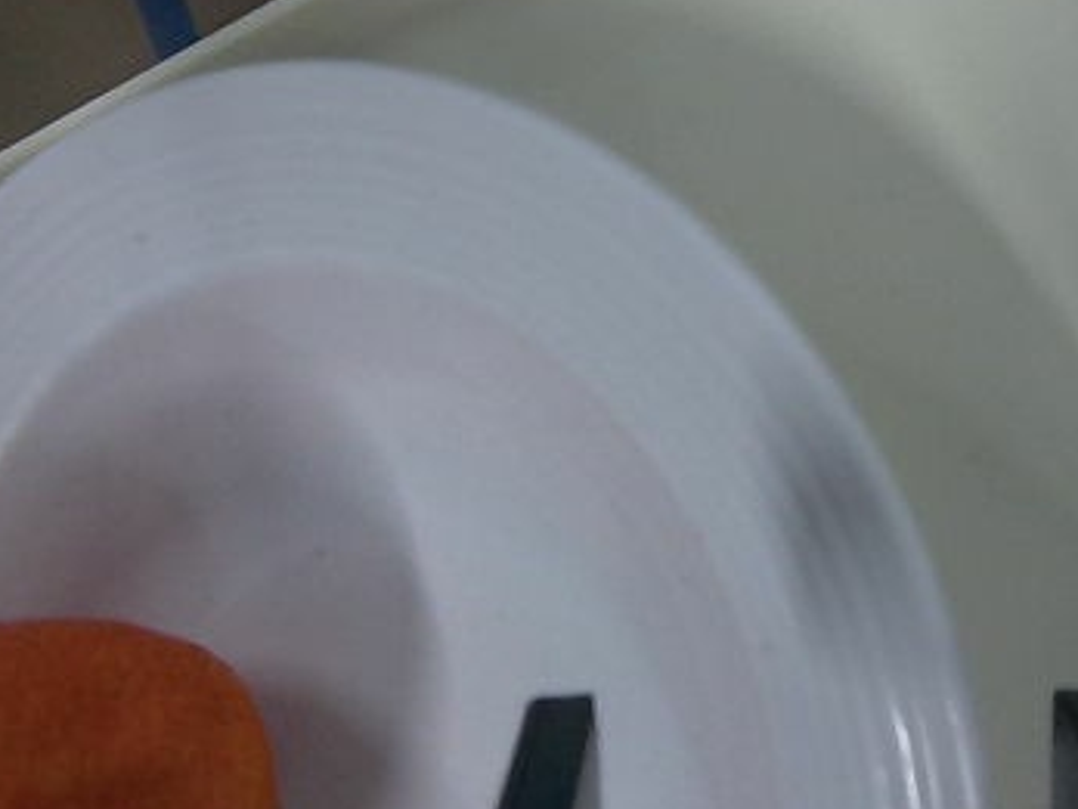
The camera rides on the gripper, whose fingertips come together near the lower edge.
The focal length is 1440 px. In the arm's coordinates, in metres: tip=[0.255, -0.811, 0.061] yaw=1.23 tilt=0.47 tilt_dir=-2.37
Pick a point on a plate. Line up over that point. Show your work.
Plate: pixel (320, 370)
Where the gripper would land: (961, 672)
Gap right in the picture ≈ -0.107 m
Gap up in the picture ≈ 0.047 m
Picture right, in the arm's axes = (cos(yaw), sin(yaw)) = (cos(1.23), sin(1.23)) = (0.334, 0.942)
Picture up, in the arm's axes = (-sin(yaw), cos(yaw)) = (-0.942, 0.334)
Move = gap right × picture right + gap up × picture up = -0.107 × (0.334, 0.942) + 0.047 × (-0.942, 0.334) = (-0.080, -0.085) m
Goal = tip + move = (0.255, -0.811) + (-0.080, -0.085) = (0.175, -0.896) m
Distance to move = √((-0.080)² + (-0.085)²) = 0.117 m
Lined up before moving (within 0.02 m)? 0.117 ≥ 0.02, so no
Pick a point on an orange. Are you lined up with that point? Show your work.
Orange: pixel (23, 795)
Where the gripper would land: (961, 672)
Gap right in the picture ≈ -0.122 m
Gap up in the picture ≈ -0.013 m
Picture right, in the arm's axes = (cos(yaw), sin(yaw)) = (cos(1.23), sin(1.23)) = (0.334, 0.942)
Picture up, in the arm's axes = (-sin(yaw), cos(yaw)) = (-0.942, 0.334)
Move = gap right × picture right + gap up × picture up = -0.122 × (0.334, 0.942) + (-0.013) × (-0.942, 0.334) = (-0.029, -0.119) m
Goal = tip + move = (0.255, -0.811) + (-0.029, -0.119) = (0.226, -0.930) m
Distance to move = √((-0.029)² + (-0.119)²) = 0.122 m
Lined up (within 0.02 m)? 0.122 ≥ 0.02, so no
